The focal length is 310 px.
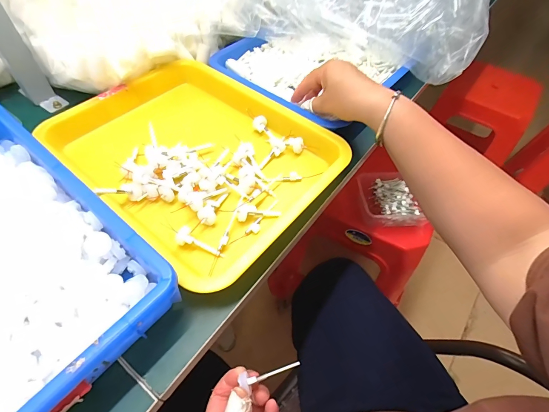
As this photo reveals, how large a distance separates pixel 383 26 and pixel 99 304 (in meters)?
0.546

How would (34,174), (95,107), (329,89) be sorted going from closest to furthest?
(34,174), (329,89), (95,107)

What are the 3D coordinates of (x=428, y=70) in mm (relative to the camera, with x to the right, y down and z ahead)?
(248, -219, 498)

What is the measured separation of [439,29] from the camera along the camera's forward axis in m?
0.463

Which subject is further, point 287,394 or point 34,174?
point 287,394

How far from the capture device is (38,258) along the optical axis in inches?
11.16

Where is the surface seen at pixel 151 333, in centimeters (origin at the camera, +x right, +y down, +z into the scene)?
(-11.5, 11.9, 28.8)

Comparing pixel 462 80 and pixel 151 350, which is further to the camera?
pixel 462 80

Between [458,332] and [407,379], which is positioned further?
[458,332]

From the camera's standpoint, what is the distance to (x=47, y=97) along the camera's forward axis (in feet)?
1.499

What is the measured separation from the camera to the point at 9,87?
464 mm

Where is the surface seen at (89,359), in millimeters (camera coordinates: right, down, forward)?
(-127, 105, 212)

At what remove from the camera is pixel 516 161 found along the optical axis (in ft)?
3.726

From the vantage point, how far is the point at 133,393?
255mm

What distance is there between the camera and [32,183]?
1.035 ft

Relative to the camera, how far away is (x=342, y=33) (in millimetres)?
532

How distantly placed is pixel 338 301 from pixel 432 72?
1.341ft

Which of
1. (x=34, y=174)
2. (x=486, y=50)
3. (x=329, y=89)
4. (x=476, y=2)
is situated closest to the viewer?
(x=34, y=174)

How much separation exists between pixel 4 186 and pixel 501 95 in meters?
1.304

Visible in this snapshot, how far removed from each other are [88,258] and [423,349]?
499 millimetres

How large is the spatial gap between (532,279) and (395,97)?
0.217 m

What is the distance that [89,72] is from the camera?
41.4 centimetres

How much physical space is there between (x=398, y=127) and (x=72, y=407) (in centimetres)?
39.0
